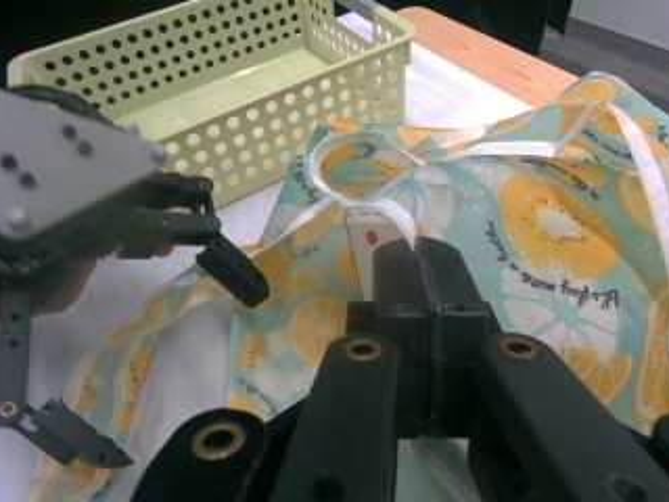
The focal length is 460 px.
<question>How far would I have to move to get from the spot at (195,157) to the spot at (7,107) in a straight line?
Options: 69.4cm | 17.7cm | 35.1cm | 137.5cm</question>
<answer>17.7cm</answer>
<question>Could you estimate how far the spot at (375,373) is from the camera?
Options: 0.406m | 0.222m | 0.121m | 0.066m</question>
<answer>0.066m</answer>
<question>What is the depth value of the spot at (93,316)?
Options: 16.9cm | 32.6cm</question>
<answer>32.6cm</answer>
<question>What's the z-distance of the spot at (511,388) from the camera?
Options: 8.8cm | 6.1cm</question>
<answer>6.1cm</answer>
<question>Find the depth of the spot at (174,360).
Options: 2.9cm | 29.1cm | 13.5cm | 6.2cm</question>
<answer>29.1cm</answer>
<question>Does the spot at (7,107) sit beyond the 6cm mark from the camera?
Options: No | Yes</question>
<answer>Yes</answer>
